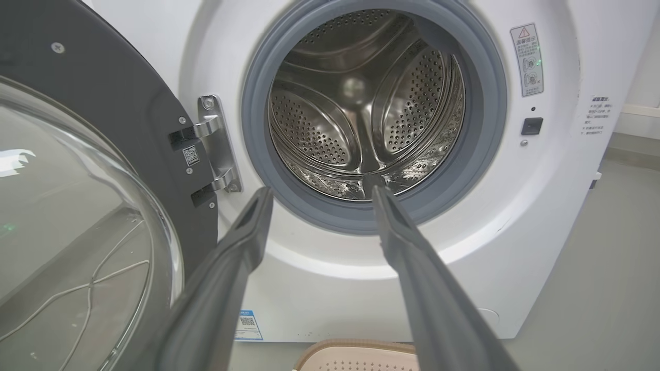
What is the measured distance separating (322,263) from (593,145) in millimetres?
425

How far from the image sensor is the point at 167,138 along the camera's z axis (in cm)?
27.0

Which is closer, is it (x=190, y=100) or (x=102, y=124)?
(x=102, y=124)

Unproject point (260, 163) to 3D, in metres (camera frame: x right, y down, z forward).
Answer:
(-0.098, -0.023, 0.370)

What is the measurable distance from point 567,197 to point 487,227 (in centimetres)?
11.4

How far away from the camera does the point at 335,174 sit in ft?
2.629

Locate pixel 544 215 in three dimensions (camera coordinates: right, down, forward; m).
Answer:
(0.318, 0.052, 0.365)

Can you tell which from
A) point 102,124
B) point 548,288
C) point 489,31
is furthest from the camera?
point 548,288

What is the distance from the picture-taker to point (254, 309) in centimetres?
50.9

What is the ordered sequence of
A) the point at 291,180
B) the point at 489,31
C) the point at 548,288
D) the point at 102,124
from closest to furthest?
the point at 102,124 → the point at 489,31 → the point at 291,180 → the point at 548,288

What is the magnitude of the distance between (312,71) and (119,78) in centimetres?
49.5

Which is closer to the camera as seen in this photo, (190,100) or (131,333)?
(131,333)

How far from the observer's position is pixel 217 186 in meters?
0.347

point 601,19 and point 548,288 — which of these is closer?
point 601,19

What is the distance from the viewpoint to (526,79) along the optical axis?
299 mm

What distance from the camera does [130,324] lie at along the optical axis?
25.8 centimetres

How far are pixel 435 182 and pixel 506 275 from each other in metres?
0.206

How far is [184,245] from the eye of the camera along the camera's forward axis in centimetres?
30.2

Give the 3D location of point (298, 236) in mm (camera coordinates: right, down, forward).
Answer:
(-49, 96, 435)

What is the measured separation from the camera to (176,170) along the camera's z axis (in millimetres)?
284

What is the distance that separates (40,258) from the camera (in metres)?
0.197

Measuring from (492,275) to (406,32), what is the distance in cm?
56.4

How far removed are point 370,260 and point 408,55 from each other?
0.516 metres
